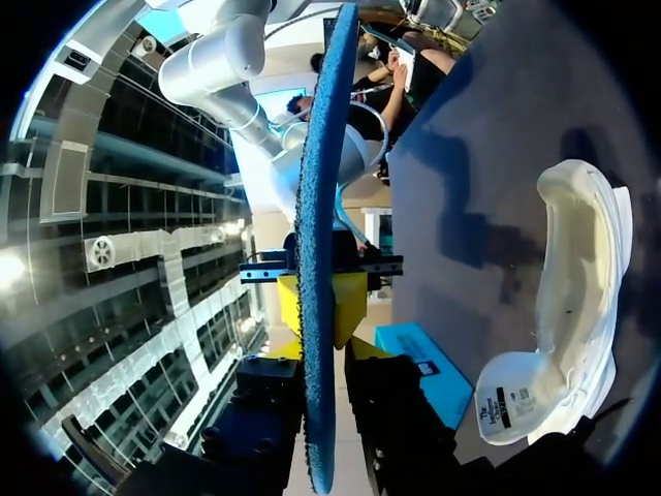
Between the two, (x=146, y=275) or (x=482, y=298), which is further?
(x=146, y=275)

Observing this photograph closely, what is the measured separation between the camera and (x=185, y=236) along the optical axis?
4865 mm

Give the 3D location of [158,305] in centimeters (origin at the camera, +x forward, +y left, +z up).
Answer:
(425.7, 437.0, -134.6)

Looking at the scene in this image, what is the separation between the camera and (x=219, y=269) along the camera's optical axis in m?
6.723

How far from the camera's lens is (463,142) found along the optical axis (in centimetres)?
33.0

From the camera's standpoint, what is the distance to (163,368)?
11.725ft

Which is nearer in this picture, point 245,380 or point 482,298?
point 245,380

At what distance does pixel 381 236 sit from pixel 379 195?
0.577 m

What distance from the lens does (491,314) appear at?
284mm

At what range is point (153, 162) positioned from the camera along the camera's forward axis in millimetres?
3610

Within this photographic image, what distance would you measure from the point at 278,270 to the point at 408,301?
0.668 metres

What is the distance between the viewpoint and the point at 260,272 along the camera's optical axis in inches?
6.74

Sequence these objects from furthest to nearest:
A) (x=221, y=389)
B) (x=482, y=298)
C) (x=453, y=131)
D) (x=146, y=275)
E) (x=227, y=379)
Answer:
(x=227, y=379) > (x=221, y=389) > (x=146, y=275) > (x=453, y=131) > (x=482, y=298)

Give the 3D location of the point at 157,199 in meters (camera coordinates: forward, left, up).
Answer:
(4.267, 4.429, 1.375)

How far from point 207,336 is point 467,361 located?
22.783ft

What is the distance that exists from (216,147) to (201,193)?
1.701 m

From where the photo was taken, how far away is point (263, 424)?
53 millimetres
